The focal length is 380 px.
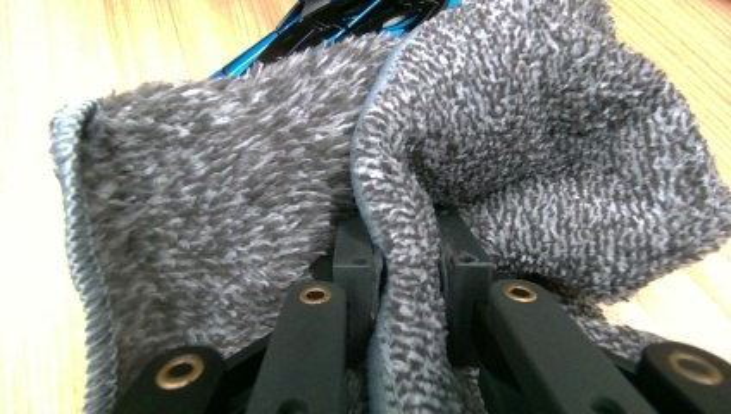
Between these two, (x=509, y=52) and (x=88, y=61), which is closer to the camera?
(x=509, y=52)

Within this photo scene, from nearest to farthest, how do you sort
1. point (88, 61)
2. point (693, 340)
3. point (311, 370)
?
point (311, 370) → point (693, 340) → point (88, 61)

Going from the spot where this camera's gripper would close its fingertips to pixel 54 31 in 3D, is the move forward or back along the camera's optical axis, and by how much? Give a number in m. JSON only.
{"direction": "forward", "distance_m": 0.054}

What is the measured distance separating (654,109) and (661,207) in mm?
20

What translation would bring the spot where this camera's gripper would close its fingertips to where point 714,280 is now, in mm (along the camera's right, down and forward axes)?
(100, 16, 3)

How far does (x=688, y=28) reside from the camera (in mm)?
153

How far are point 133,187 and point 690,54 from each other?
0.654 feet

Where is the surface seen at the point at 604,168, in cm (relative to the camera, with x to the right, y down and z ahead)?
(5.3, -0.9, 8.2)

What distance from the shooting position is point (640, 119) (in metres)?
0.078

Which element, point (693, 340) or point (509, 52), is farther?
point (693, 340)

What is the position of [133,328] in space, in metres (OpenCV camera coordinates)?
(-0.050, 0.026, 0.080)

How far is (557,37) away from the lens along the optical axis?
0.247 feet

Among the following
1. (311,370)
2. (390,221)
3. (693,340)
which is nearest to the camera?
(311,370)

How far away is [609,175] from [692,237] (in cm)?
1.9

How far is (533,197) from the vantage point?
3.41 inches

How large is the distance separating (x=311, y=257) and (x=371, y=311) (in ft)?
0.068

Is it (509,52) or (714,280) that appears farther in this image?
(714,280)

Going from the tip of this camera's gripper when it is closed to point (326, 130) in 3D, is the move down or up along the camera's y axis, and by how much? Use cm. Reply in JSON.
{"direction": "up", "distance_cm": 2.3}

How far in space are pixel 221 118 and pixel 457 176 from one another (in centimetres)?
5.4

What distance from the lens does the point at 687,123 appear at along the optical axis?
0.249 feet

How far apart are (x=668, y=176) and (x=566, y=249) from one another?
25mm

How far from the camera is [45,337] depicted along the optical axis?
0.113 meters

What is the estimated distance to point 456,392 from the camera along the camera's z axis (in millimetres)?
71

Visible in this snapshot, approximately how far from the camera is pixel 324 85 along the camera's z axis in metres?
0.081

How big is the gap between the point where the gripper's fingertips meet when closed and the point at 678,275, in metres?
0.091

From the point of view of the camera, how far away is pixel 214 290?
84 mm

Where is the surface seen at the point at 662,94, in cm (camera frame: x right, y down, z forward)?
(6.1, -2.3, 7.6)
